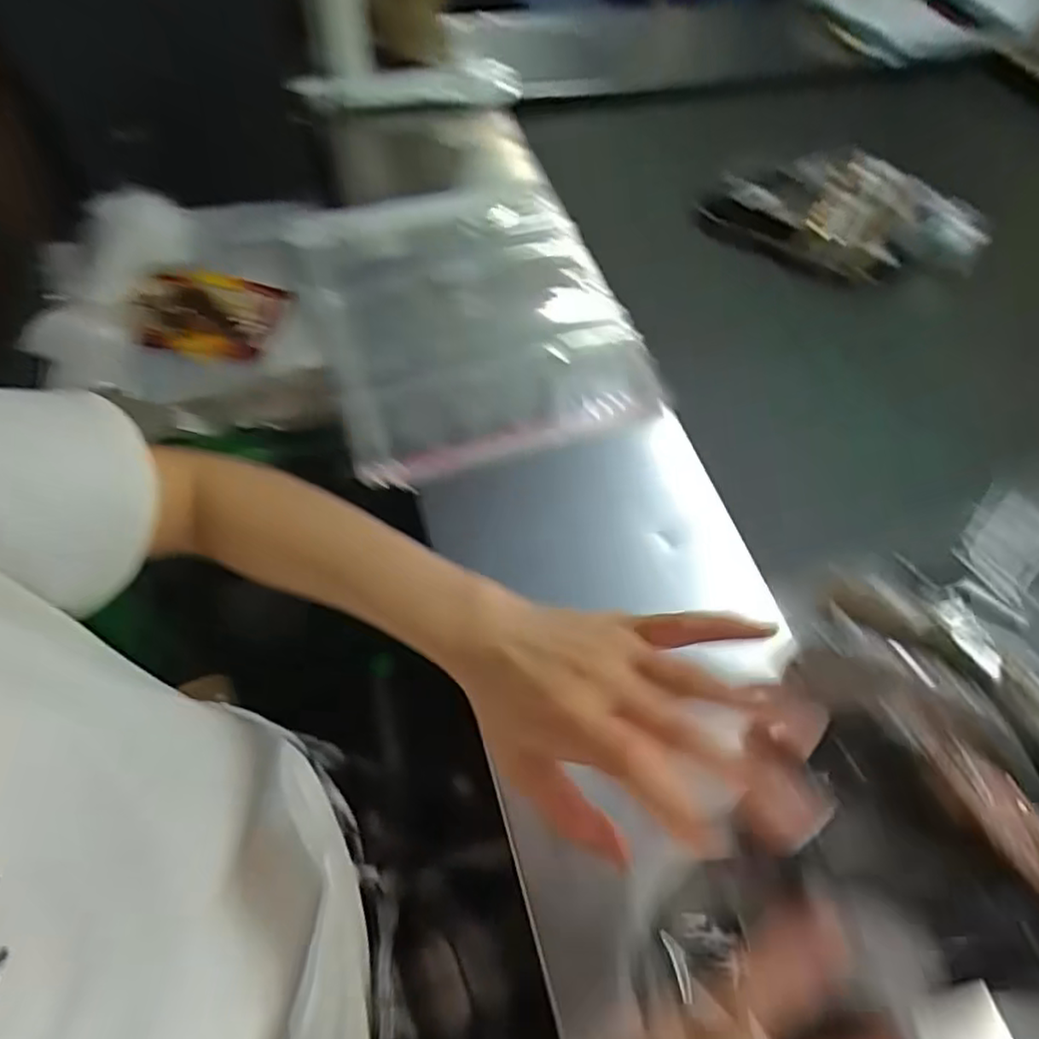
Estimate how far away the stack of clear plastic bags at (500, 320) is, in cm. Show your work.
Edges: (341, 421), (639, 334)
Real size ≈ 31.7 cm
Size in pixels = √((639 - 341)² + (421 - 334)²) = 310 px
Focal length ≈ 660 px
Distance = focal length · real size / size in pixels = 660 · 31.7 / 310 = 67.5 cm
